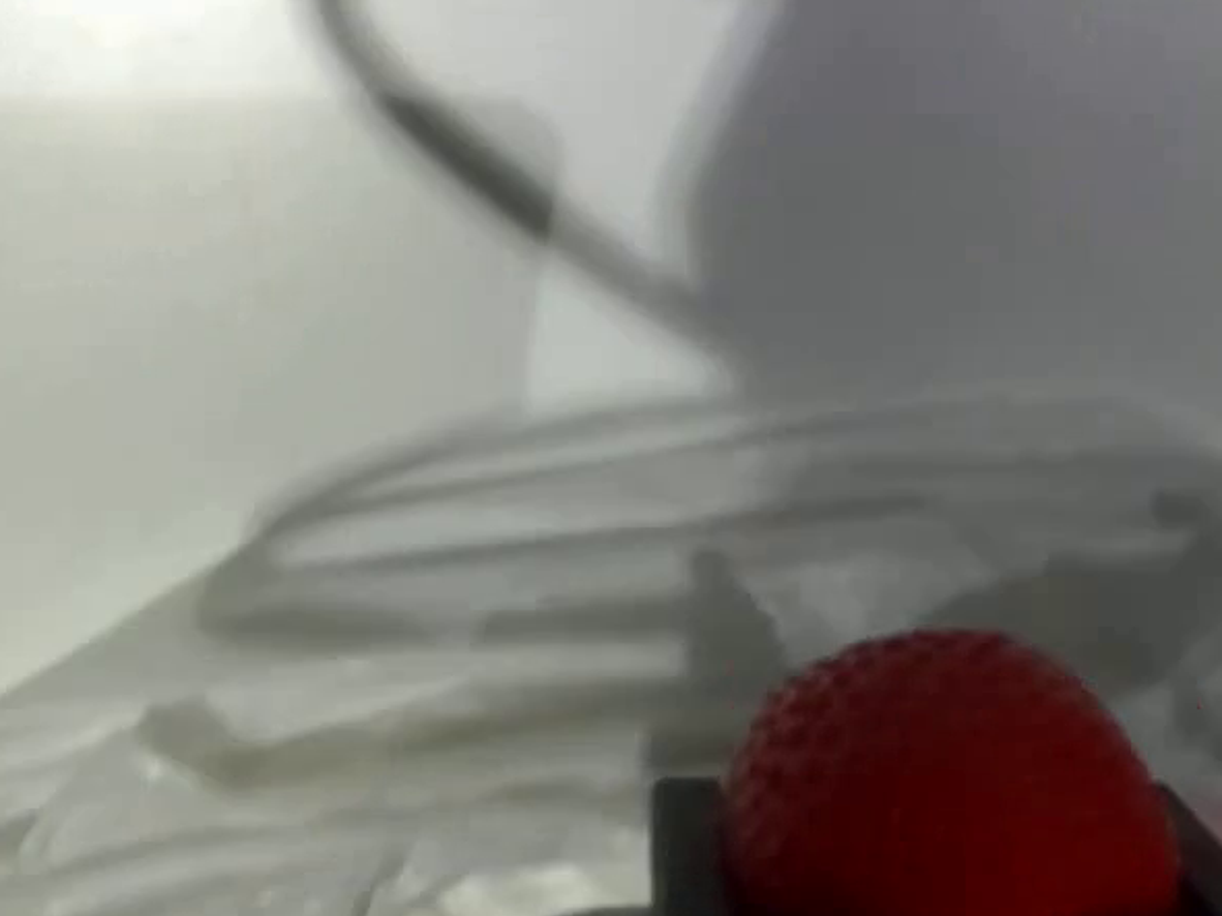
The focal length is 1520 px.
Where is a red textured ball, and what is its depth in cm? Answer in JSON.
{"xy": [945, 855], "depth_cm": 13.4}
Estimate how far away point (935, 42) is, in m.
0.211
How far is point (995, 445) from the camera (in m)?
0.230
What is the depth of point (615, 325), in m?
0.228
